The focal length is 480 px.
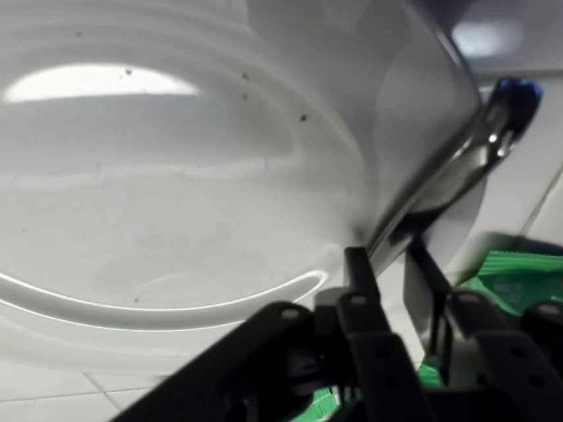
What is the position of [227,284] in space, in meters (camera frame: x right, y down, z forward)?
(-0.022, 0.031, 0.200)

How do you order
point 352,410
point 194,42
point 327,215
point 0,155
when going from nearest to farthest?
point 352,410 → point 194,42 → point 0,155 → point 327,215

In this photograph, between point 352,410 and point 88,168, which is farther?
point 88,168

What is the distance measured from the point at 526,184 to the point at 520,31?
0.068 metres

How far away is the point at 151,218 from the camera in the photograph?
0.167 meters

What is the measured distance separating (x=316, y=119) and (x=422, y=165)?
3.7 centimetres

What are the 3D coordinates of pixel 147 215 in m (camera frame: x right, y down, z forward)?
(-0.045, 0.002, 0.166)

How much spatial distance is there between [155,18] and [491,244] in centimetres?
16.6

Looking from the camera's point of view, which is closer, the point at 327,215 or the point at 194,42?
the point at 194,42

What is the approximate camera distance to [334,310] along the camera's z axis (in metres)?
0.126

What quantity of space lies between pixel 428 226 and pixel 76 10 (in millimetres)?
118

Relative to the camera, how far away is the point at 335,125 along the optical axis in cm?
13.5

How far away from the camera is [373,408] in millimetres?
79

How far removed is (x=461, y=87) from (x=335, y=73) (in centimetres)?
3.6

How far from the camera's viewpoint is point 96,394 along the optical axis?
1.028 ft

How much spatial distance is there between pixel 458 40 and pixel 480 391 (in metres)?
0.089

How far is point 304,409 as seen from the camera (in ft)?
0.401

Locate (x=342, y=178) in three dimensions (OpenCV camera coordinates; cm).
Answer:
(1.9, -1.0, 15.1)

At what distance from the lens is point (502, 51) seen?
13.2 cm

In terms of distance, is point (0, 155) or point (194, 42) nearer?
point (194, 42)

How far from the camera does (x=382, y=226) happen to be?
165mm

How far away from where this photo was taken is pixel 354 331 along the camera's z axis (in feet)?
0.352

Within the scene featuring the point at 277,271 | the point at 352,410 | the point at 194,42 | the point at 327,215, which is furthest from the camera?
the point at 277,271
